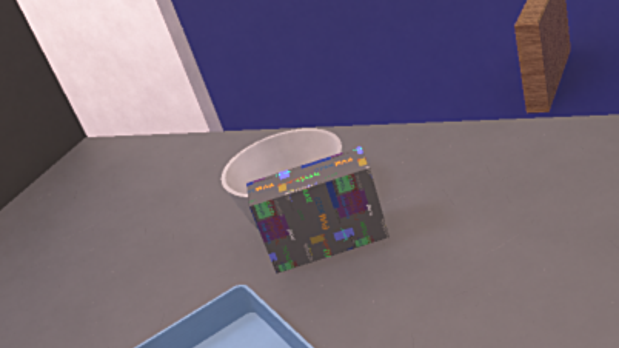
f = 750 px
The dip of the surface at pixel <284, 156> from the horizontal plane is 77°.
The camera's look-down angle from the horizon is 29°.
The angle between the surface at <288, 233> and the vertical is 0°.
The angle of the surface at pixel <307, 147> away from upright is 13°.
